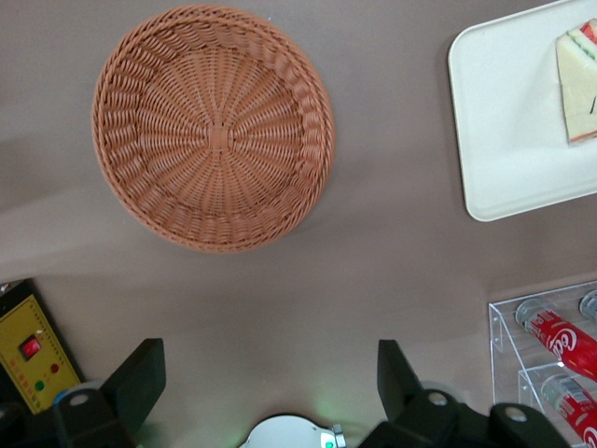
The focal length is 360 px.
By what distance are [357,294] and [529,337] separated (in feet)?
0.98

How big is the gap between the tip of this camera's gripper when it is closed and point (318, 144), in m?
0.33

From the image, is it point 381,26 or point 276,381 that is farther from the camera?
point 276,381

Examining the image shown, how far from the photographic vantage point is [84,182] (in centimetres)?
50.5

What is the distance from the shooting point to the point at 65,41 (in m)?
0.45

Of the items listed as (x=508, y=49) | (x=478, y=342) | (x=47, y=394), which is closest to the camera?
(x=508, y=49)

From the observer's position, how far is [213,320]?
0.59 m

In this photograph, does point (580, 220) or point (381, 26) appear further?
point (580, 220)

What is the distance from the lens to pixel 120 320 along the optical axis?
0.58 meters

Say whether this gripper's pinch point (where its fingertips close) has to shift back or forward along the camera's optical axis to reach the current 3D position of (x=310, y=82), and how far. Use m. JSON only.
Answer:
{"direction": "forward", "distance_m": 0.253}

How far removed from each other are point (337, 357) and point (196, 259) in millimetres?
290

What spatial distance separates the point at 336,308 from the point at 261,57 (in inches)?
15.13

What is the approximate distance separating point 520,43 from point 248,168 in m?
0.39

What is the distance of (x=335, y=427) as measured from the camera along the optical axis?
0.67m

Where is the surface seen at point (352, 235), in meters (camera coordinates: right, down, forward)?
(0.077, 0.010, 0.547)

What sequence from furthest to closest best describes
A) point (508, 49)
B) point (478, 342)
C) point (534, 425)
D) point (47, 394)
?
point (478, 342)
point (47, 394)
point (508, 49)
point (534, 425)

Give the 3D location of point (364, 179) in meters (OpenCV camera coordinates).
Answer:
(0.090, -0.070, 0.518)

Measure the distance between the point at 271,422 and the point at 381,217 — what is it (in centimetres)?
41.3

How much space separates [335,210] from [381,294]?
16.2cm

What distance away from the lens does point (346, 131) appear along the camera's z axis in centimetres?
49.4

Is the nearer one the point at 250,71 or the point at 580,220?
the point at 250,71

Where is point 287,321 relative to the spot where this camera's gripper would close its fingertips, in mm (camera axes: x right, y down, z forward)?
(-10, 99, 430)

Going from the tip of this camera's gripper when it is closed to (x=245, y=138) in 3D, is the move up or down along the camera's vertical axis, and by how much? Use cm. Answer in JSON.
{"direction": "up", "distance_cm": 17.2}

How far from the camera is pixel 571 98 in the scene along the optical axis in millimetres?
478

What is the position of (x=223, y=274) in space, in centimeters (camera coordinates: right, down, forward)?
(-12.0, 7.1, 56.1)

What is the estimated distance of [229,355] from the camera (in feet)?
2.01

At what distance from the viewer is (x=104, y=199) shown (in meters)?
0.51
